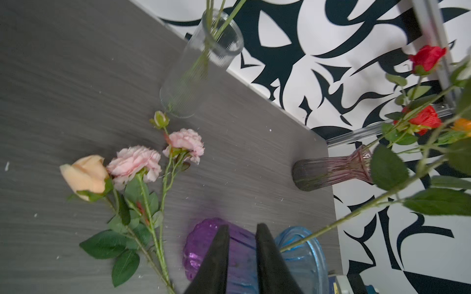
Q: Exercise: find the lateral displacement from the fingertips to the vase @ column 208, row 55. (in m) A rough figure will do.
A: Left by 0.05 metres.
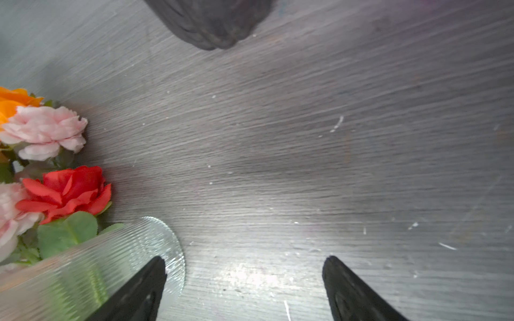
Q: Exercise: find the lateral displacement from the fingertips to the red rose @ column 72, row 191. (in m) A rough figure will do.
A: Left by 0.18 metres.
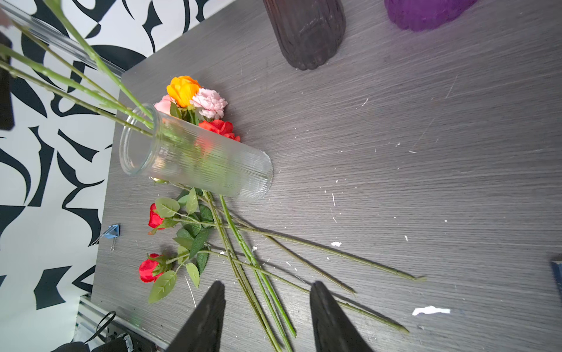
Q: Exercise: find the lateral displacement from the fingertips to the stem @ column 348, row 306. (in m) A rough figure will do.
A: Right by 0.10 metres.
